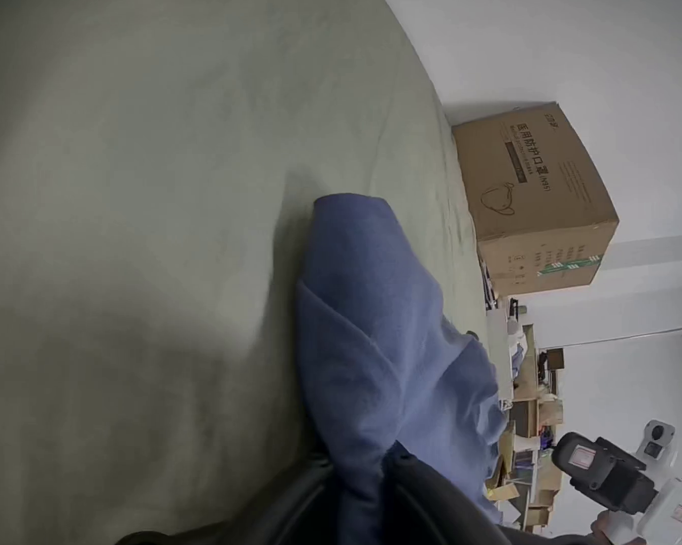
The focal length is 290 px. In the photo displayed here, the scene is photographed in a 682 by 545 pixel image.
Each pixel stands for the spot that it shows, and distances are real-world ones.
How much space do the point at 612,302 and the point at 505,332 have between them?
2.800 m

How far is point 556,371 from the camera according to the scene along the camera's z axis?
2.410 m

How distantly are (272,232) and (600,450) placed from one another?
0.278 meters

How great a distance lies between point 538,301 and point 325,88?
3262 mm

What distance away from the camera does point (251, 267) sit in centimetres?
9.5

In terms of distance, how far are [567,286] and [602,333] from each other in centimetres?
216.7

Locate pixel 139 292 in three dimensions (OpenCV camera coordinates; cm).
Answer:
(-4.9, 0.3, 6.0)

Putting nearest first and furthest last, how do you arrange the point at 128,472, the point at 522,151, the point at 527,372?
the point at 128,472 < the point at 522,151 < the point at 527,372

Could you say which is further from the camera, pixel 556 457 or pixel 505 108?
pixel 505 108

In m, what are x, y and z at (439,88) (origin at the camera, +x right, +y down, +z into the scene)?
(0.355, -0.726, 0.939)

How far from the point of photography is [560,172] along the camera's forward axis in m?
0.755

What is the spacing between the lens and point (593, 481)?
12.5 centimetres

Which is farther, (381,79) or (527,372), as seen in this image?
(527,372)

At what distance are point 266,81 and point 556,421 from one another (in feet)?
10.428

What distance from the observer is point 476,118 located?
1.040 metres

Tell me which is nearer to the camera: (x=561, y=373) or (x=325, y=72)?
(x=325, y=72)

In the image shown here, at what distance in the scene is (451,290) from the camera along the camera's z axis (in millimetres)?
356

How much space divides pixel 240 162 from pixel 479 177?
40.35 inches

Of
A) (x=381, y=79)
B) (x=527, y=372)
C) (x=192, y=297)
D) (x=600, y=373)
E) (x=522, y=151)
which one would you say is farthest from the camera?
(x=600, y=373)

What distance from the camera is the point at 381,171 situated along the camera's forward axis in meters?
0.213

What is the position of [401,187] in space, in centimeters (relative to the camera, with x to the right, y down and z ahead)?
(5.2, -7.7, 24.7)

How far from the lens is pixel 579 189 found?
69.8 cm

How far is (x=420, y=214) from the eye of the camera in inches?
11.35
